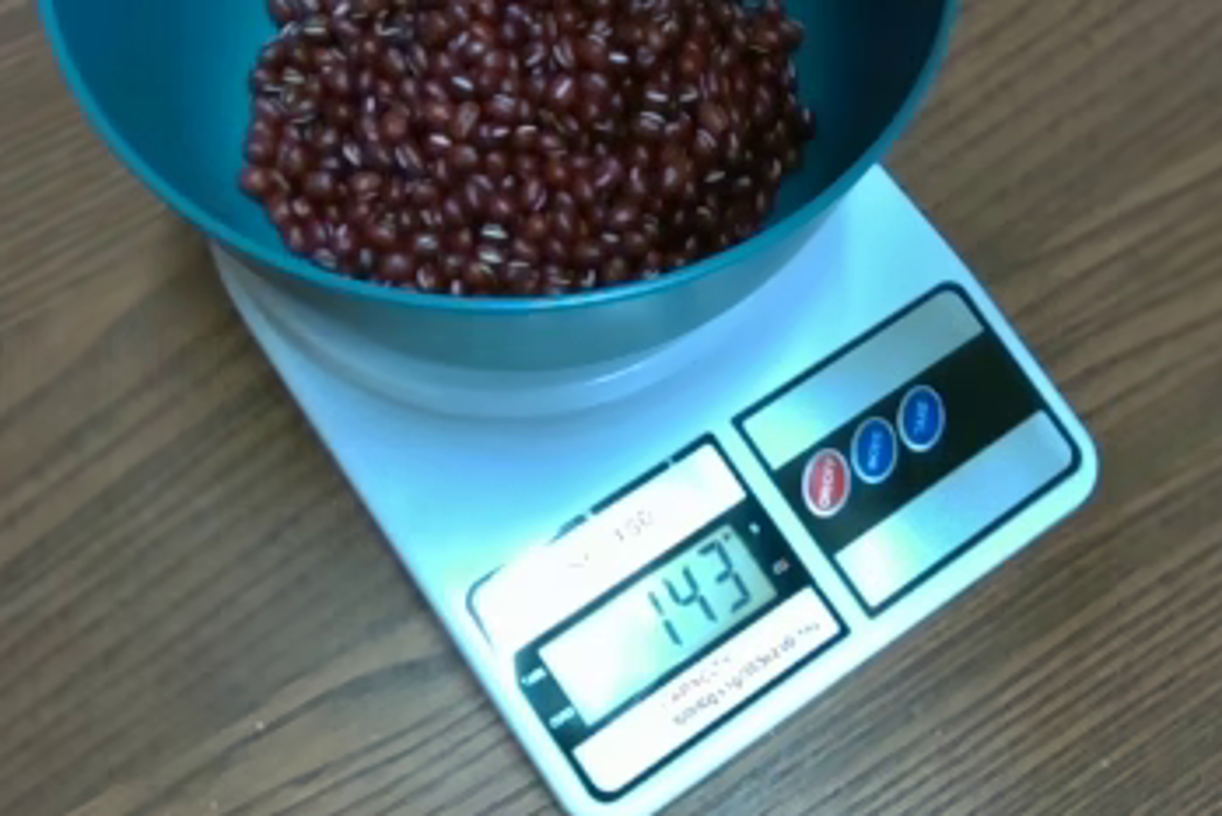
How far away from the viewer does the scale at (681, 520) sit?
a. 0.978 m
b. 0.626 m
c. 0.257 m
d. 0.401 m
c.

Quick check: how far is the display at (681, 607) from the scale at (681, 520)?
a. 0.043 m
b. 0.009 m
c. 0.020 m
c.

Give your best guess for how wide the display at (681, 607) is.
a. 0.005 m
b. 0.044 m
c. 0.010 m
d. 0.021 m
d.

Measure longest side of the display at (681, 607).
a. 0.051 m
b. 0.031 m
a.

